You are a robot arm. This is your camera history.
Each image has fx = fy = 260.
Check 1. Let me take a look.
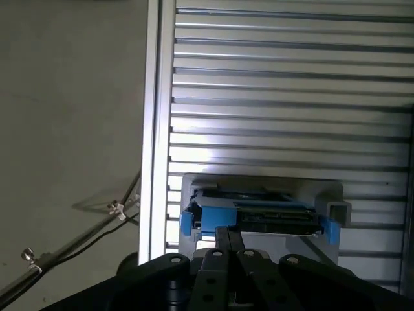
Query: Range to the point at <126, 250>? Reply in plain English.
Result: From the viewpoint of this photo, the point at <126, 250> is 116.1 cm away.
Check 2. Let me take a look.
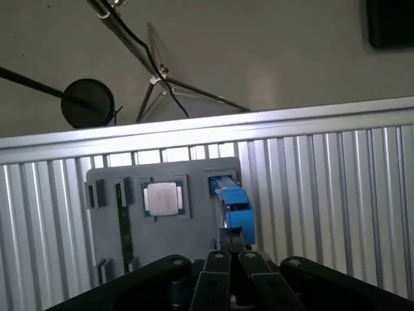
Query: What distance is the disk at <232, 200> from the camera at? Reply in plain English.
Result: From where the picture was taken, the disk at <232, 200> is about 19.8 cm away.
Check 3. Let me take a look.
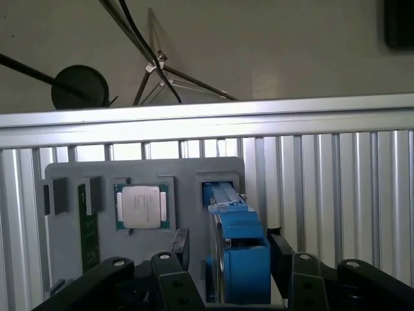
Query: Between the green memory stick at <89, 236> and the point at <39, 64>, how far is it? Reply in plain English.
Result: As the crow flies, the point at <39, 64> to the green memory stick at <89, 236> is 110.0 cm.
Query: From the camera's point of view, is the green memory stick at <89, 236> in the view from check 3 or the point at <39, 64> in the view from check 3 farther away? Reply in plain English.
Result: Given the point at <39, 64> in the view from check 3 and the green memory stick at <89, 236> in the view from check 3, the farther one from the lens is the point at <39, 64> in the view from check 3.
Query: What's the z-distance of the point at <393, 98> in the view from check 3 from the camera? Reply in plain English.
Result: The z-distance from the camera to the point at <393, 98> in the view from check 3 is 26.7 cm.
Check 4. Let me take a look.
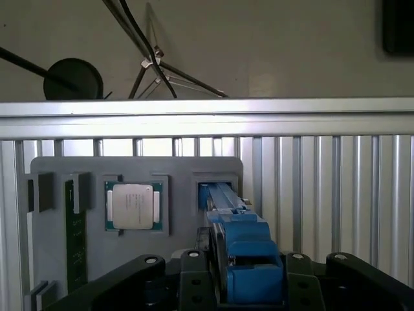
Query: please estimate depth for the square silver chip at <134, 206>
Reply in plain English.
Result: In camera coordinates, the square silver chip at <134, 206> has a depth of 23.5 cm.
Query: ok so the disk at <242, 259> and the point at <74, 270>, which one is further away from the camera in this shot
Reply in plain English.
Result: Of the disk at <242, 259> and the point at <74, 270>, the one farther from the camera is the point at <74, 270>.
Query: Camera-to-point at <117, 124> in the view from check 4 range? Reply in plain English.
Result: The image puts the point at <117, 124> in the view from check 4 at a depth of 25.4 cm.
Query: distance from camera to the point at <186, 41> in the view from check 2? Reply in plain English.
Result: Looking through the camera, the point at <186, 41> in the view from check 2 is about 113.2 cm away.
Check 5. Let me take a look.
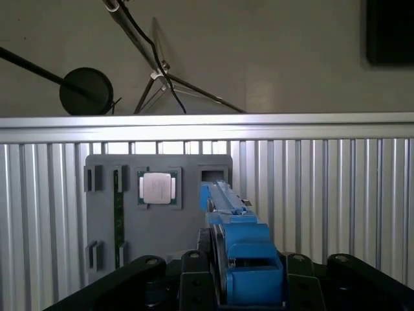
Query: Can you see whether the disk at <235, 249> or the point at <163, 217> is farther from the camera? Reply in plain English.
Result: Looking at the disk at <235, 249> and the point at <163, 217>, the one further back is the point at <163, 217>.
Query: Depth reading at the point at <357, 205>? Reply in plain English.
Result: The depth of the point at <357, 205> is 37.2 cm.
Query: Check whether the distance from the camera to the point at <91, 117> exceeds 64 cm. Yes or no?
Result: no
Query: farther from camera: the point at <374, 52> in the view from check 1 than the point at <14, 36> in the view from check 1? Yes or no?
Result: no
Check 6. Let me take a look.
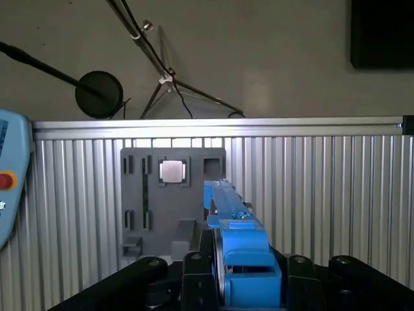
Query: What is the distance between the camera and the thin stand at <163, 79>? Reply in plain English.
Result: The distance between the lens and the thin stand at <163, 79> is 92.9 cm.
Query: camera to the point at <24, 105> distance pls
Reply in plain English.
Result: The camera is separated from the point at <24, 105> by 127.9 cm.
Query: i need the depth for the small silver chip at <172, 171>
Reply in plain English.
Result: The z-distance from the camera to the small silver chip at <172, 171> is 48.6 cm.
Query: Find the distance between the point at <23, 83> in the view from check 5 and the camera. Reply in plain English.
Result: The camera is separated from the point at <23, 83> in the view from check 5 by 114.6 cm.
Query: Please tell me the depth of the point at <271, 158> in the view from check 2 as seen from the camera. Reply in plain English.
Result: The estimated depth of the point at <271, 158> in the view from check 2 from the camera is 34.6 cm.
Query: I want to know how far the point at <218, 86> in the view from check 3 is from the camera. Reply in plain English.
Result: The image puts the point at <218, 86> in the view from check 3 at a depth of 105.8 cm.
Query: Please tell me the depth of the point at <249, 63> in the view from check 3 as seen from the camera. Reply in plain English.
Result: The point at <249, 63> in the view from check 3 appears at a camera distance of 105.8 cm.
